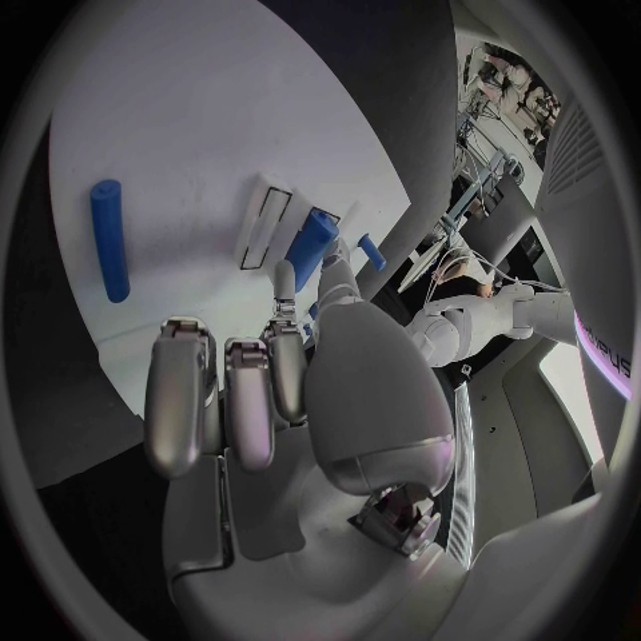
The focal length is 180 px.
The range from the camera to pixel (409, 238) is 44.7 cm.
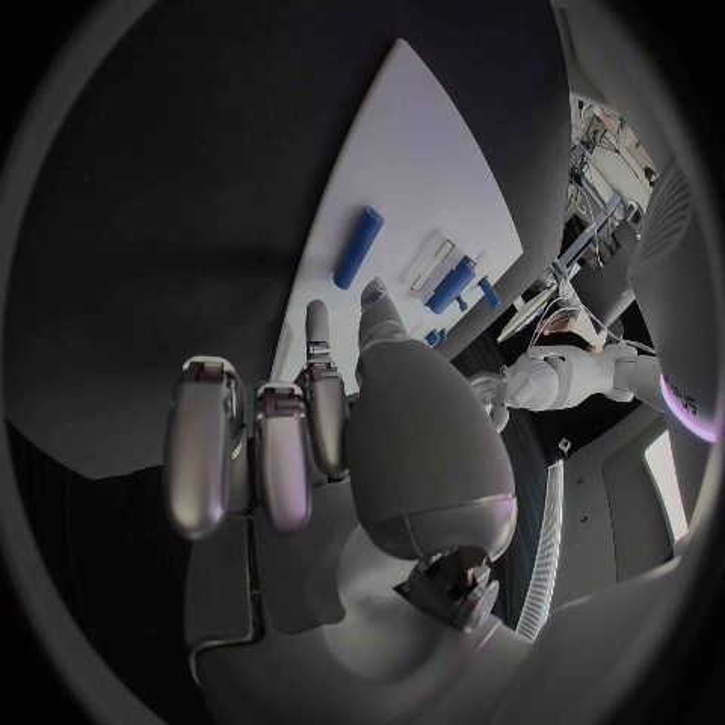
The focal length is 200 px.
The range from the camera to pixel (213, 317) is 13.1 cm.
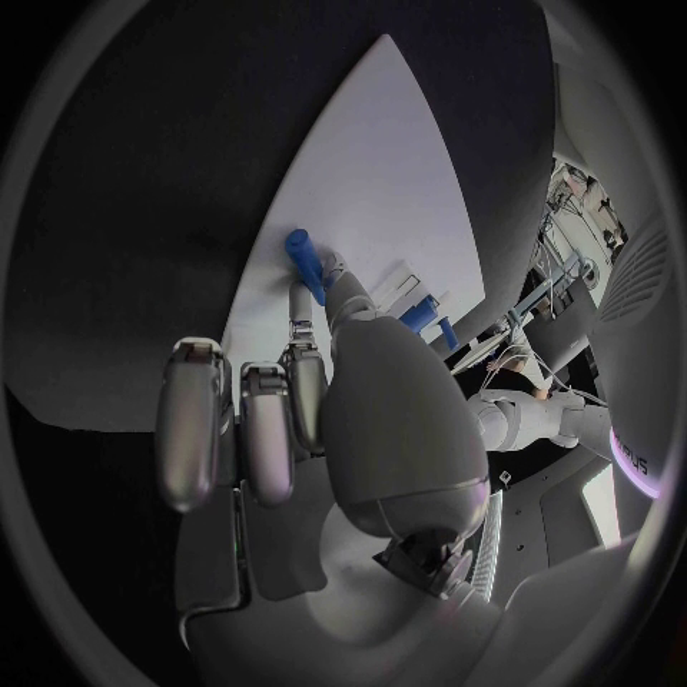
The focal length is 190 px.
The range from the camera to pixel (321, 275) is 12.0 cm.
